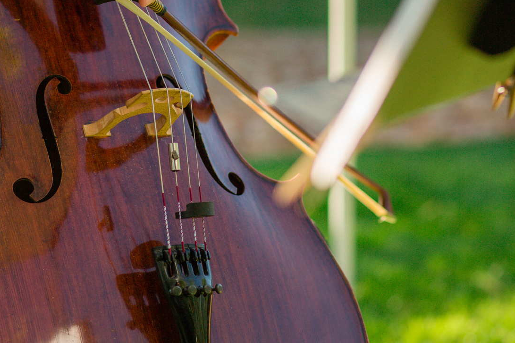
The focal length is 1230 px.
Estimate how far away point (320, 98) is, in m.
0.991
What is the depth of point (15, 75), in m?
1.153
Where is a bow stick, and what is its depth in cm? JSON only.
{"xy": [228, 78], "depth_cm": 119.9}
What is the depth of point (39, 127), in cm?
112.6
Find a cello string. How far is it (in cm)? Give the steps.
Pixel: (153, 127)
Opposite edges: (120, 4), (170, 251)
Size in the image = √((170 - 120)² + (251 - 4)²) = 252 px
Actual size ≈ 22.5 cm
Depth = focal length · actual size / size in the image = 1230 · 22.5 / 252 = 109.8 cm
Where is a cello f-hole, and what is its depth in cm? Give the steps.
Pixel: (48, 140)
Opposite edges: (36, 203), (56, 75)
Size in the image = √((56 - 36)² + (203 - 75)²) = 130 px
Actual size ≈ 11.7 cm
Depth = focal length · actual size / size in the image = 1230 · 11.7 / 130 = 110.7 cm
